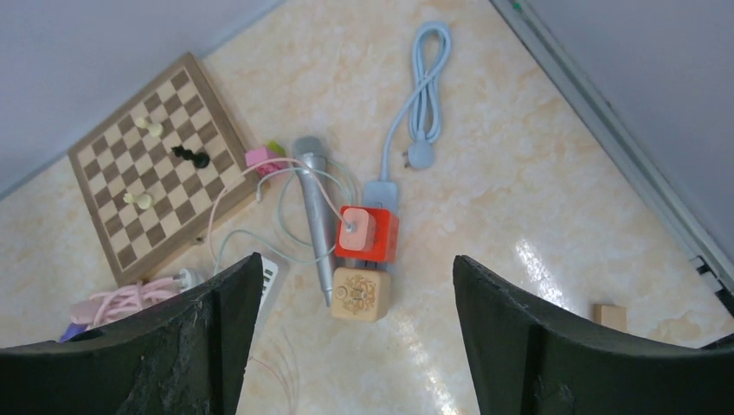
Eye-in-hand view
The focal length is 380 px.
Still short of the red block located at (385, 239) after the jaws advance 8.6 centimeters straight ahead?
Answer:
Yes.
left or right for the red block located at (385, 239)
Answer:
Right.
